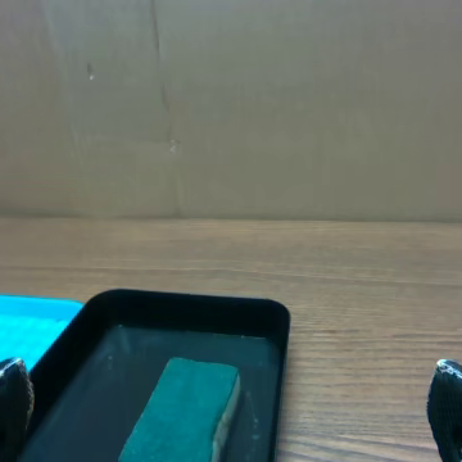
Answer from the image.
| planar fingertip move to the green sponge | Left 3.0 centimetres, then down 15.7 centimetres |
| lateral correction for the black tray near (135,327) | Left |
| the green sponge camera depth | 26.7 centimetres |
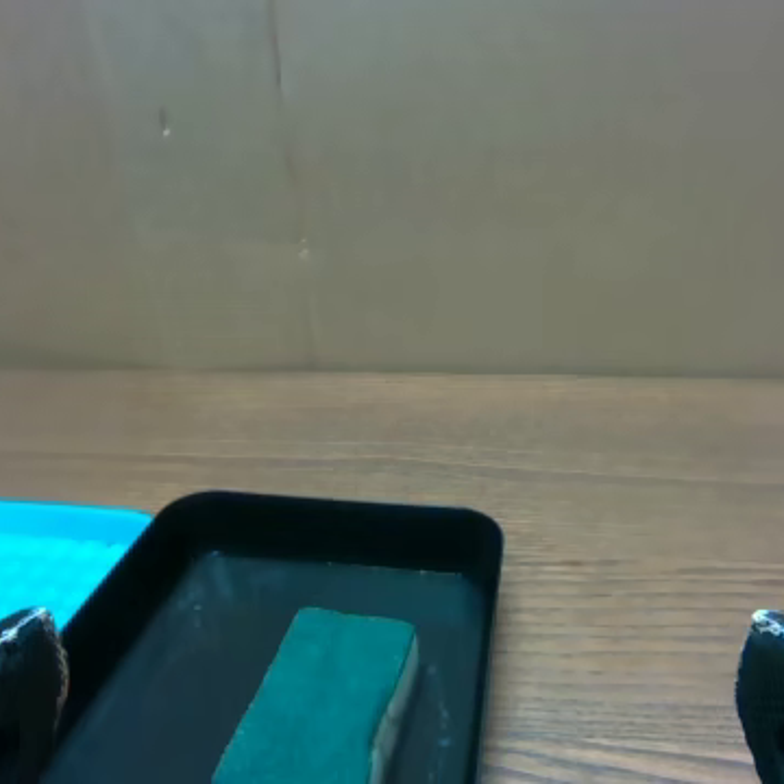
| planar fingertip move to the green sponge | Left 3.0 centimetres, then down 15.7 centimetres |
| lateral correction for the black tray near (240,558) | Left |
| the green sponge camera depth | 26.7 centimetres |
